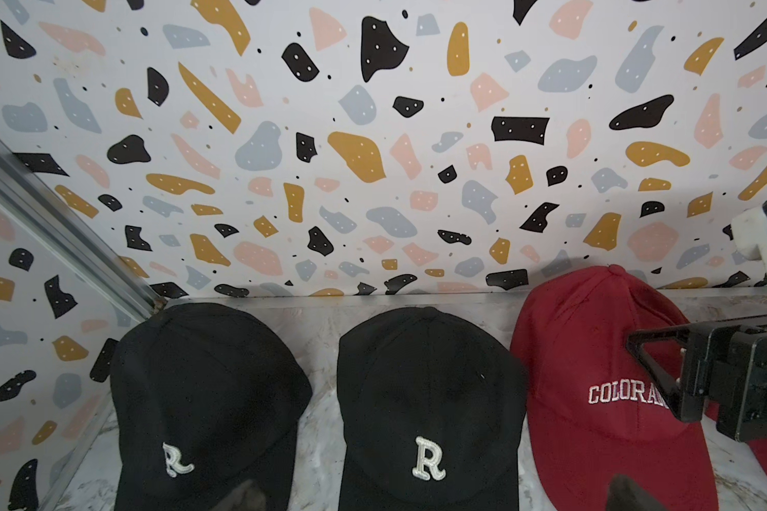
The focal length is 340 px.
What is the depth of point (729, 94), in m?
0.293
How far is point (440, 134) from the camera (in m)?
0.327
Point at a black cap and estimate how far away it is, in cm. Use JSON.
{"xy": [426, 396], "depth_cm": 28.4}
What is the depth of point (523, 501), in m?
0.315
